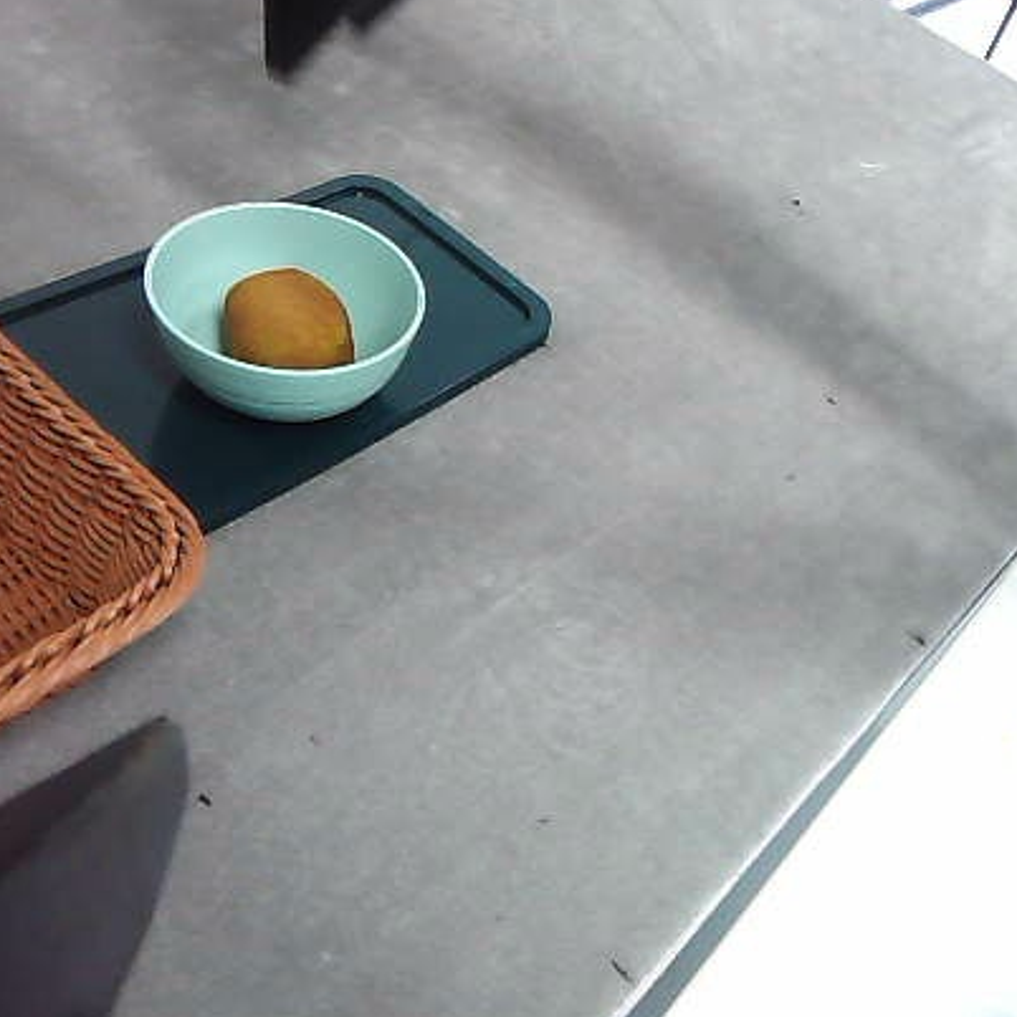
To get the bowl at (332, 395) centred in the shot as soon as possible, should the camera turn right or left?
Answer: left
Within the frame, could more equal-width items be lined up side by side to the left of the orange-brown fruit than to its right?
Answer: no
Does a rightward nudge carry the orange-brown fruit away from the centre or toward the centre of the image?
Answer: toward the centre
